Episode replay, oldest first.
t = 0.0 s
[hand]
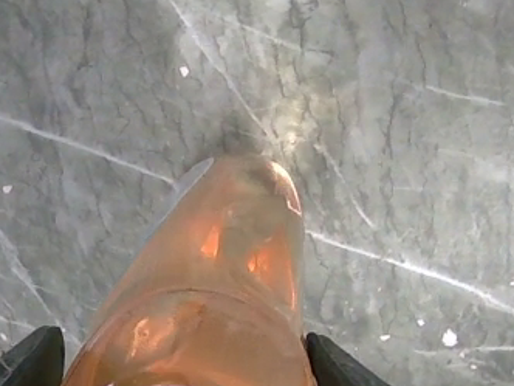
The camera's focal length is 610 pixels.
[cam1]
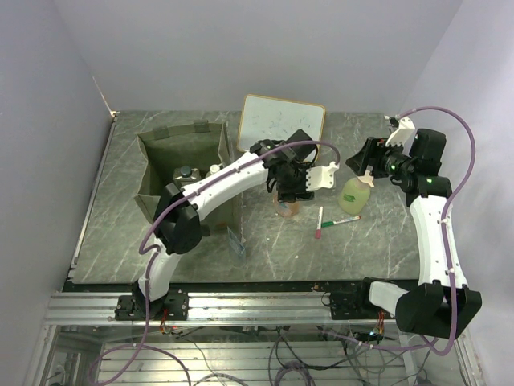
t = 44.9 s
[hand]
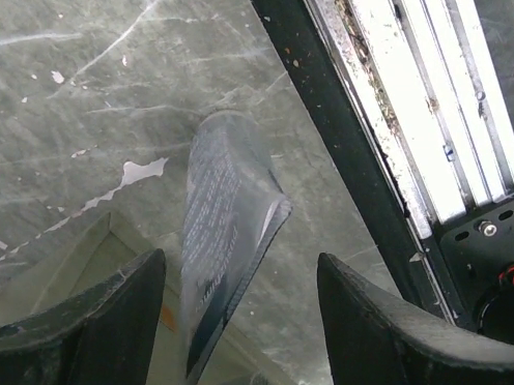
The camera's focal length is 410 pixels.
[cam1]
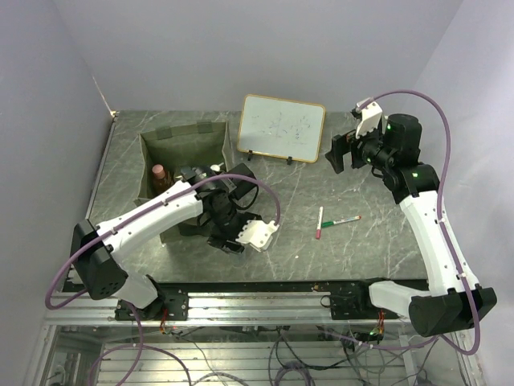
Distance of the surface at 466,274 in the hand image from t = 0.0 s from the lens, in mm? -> 279 mm
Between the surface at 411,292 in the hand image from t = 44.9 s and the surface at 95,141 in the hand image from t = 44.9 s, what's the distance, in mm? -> 288 mm
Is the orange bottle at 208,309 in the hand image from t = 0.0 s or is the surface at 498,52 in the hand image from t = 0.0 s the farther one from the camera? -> The surface at 498,52 in the hand image from t = 0.0 s
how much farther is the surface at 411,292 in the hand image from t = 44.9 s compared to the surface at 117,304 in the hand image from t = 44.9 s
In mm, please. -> 253 mm
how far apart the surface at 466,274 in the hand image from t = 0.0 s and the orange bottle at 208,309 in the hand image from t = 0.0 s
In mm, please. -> 189 mm
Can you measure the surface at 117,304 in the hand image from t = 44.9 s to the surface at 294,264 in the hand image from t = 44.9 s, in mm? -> 239 mm
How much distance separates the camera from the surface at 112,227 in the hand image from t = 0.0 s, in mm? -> 294 mm
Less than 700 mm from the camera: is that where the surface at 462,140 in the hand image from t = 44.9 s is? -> Yes
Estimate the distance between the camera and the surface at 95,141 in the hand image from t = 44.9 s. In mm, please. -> 284 mm
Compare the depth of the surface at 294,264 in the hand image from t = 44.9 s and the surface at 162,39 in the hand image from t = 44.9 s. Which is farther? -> The surface at 294,264 in the hand image from t = 44.9 s
